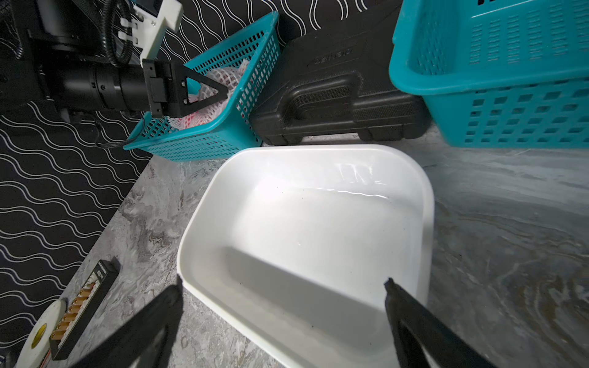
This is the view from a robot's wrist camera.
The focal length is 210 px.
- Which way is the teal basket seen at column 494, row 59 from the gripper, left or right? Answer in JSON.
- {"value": "right"}
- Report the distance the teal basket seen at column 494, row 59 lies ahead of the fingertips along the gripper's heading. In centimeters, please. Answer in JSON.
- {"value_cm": 19.5}
